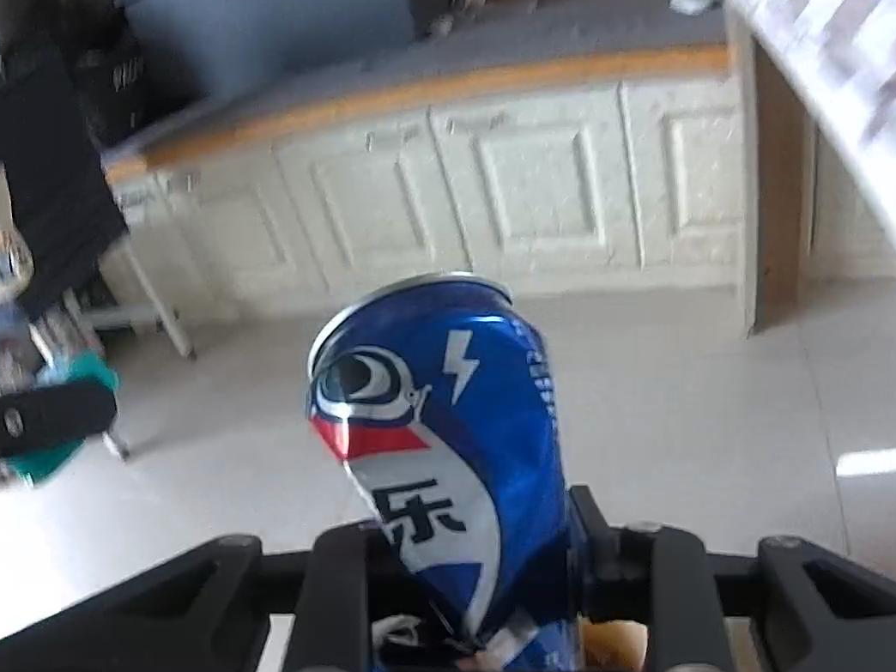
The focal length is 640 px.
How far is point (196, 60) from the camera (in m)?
1.26
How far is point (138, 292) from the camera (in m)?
1.50
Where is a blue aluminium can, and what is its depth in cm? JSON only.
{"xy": [431, 387], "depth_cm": 9.5}
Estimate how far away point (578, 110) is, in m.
1.05
